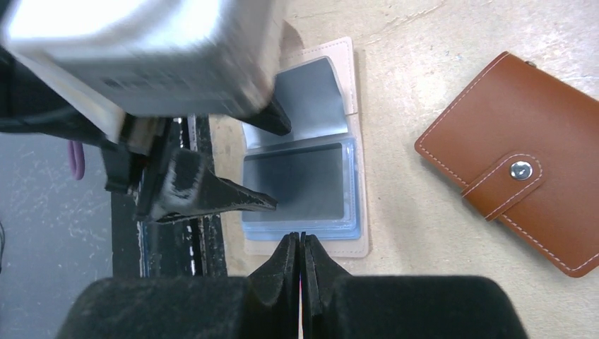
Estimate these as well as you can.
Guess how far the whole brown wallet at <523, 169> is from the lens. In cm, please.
It's roughly 15.6 centimeters from the lens.
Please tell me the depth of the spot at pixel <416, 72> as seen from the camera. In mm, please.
I'd estimate 211 millimeters.
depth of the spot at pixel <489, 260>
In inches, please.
7.1 inches.
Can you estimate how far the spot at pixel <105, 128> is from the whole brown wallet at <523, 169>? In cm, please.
~18.5 centimeters
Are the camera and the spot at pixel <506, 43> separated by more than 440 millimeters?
No
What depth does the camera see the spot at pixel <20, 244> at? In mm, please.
About 409 millimeters.
